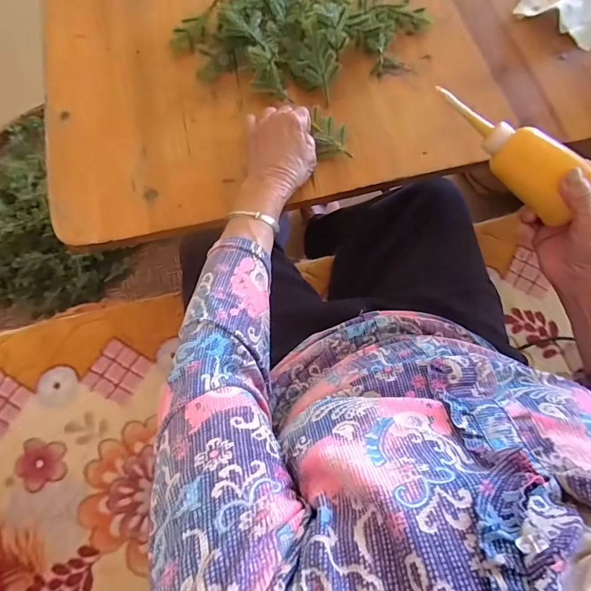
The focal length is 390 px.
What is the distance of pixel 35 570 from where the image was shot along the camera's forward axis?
50.9 centimetres

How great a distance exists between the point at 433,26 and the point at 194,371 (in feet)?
1.75

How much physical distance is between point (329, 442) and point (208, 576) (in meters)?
0.09

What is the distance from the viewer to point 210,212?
44.1cm

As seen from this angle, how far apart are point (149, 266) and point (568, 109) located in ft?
2.84

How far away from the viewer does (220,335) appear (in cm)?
31.0

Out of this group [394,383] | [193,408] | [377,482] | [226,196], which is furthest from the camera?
[226,196]

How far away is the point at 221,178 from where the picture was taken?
0.46 metres

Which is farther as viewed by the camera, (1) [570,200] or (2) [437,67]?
(2) [437,67]

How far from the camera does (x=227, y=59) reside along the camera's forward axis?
0.48m

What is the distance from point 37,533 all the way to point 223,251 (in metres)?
0.47

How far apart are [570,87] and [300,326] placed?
44.1 cm

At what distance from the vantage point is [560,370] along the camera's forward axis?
0.56 meters

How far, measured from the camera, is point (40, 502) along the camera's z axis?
1.699ft

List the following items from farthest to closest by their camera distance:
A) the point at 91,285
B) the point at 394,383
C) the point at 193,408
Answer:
the point at 91,285, the point at 394,383, the point at 193,408

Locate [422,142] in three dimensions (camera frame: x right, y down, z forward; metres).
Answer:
(0.155, -0.186, 0.462)

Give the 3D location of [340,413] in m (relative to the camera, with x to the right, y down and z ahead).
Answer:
(0.032, 0.083, 0.272)

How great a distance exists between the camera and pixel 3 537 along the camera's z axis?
50.8 cm

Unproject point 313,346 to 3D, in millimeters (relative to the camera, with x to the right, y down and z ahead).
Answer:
(19, 53, 401)

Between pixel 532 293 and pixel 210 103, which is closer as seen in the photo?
pixel 210 103

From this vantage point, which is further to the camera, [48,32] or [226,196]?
[48,32]

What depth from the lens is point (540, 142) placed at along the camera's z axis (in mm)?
346

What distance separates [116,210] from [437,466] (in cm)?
41.0
